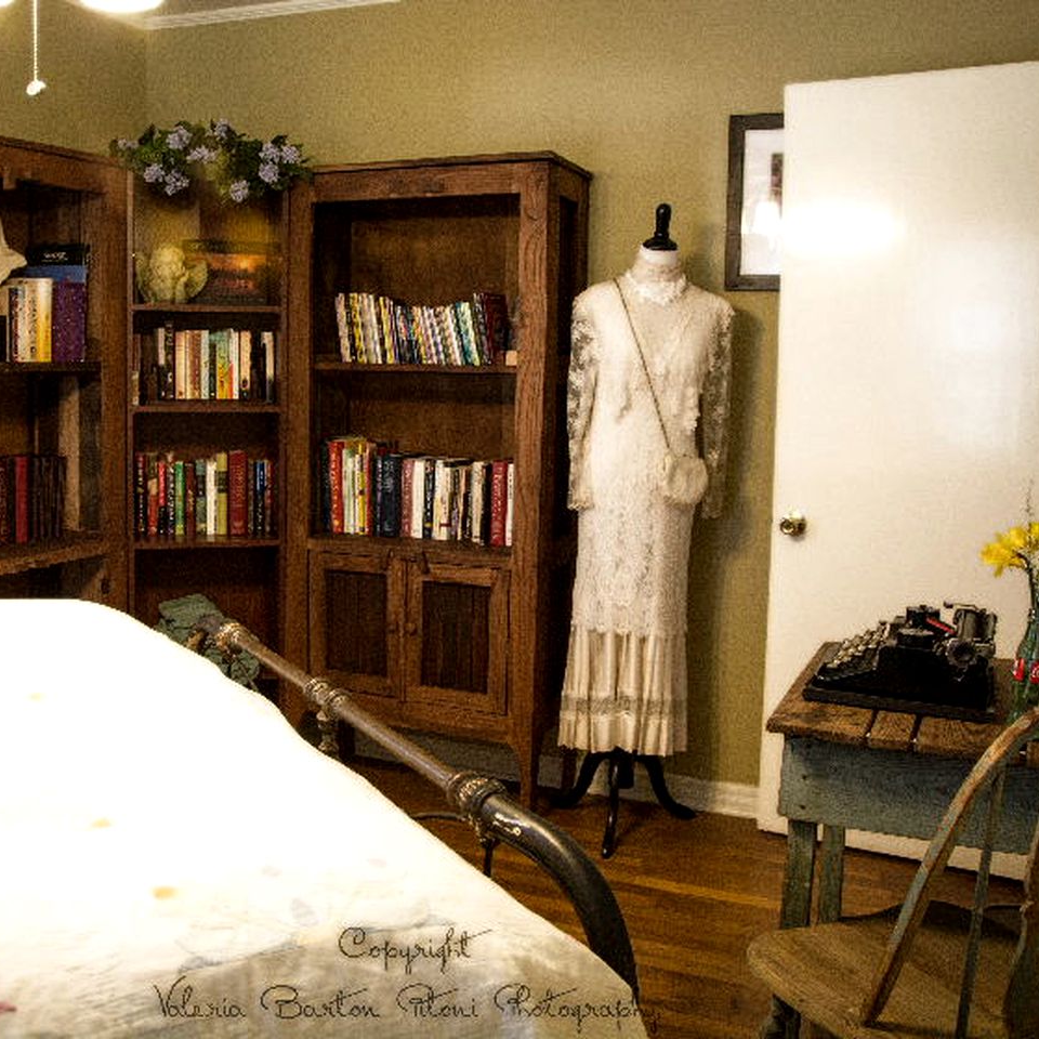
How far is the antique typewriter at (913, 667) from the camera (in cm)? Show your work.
Edge pixels: (808, 679), (996, 697)
Physical size ≈ 29.3 cm
Size in pixels = √((996 - 808)² + (697 - 679)²) = 189 px
Focal length ≈ 1360 px
Depth = focal length · physical size / size in pixels = 1360 · 29.3 / 189 = 210.8 cm
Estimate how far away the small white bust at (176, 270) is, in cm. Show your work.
Edge pixels: (136, 273), (208, 273)
Physical size ≈ 20.8 cm
Size in pixels = 208 - 136 = 72 px
Depth = focal length · physical size / size in pixels = 1360 · 20.8 / 72 = 392.9 cm
